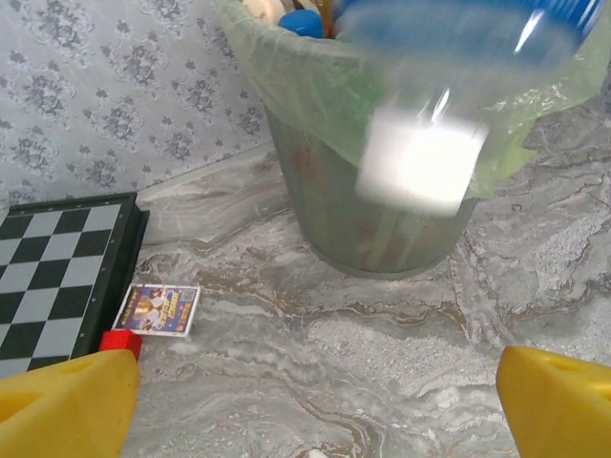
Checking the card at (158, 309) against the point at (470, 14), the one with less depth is the point at (470, 14).
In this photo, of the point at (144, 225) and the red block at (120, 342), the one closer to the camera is the red block at (120, 342).
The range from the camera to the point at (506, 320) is 389 mm.
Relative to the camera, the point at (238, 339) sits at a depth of 405 mm.
